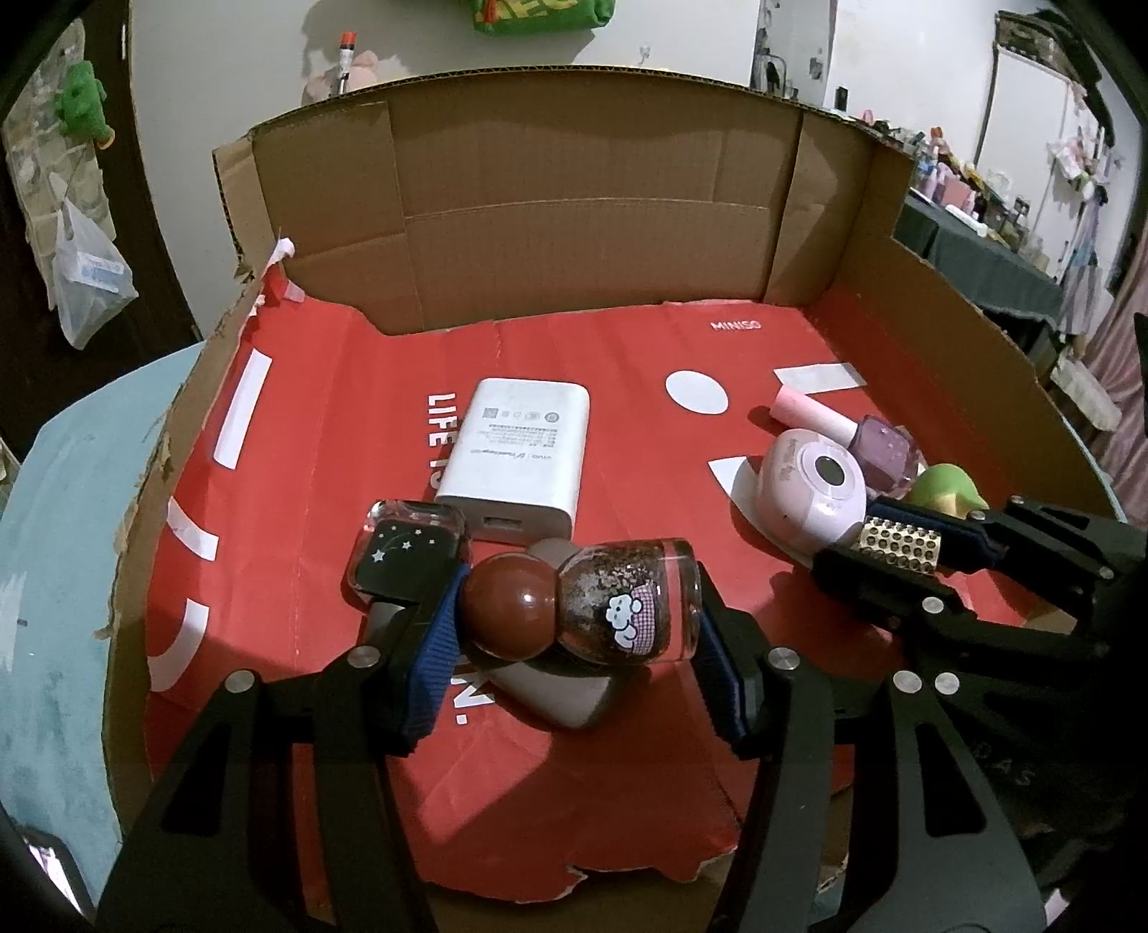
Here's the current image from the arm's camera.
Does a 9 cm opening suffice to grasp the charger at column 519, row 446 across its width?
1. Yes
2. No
1
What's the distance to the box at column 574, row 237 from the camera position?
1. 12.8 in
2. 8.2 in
2
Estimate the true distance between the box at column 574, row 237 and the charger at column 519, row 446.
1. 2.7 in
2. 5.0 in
2
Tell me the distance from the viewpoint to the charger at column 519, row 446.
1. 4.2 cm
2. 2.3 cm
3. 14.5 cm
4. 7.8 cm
3
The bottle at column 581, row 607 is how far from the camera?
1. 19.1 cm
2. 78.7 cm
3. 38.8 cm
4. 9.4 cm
4
